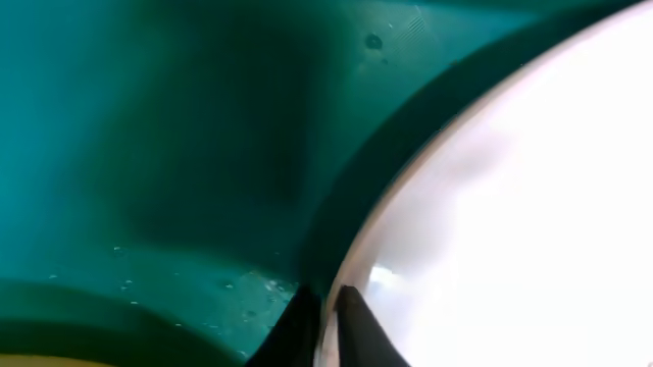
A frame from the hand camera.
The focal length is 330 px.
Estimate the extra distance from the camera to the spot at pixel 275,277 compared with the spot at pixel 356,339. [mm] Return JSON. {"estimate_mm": 33}
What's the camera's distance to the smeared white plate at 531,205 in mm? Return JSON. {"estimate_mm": 93}
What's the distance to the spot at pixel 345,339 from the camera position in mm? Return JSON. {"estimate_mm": 73}
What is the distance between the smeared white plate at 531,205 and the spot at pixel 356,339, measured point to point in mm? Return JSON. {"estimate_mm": 65}
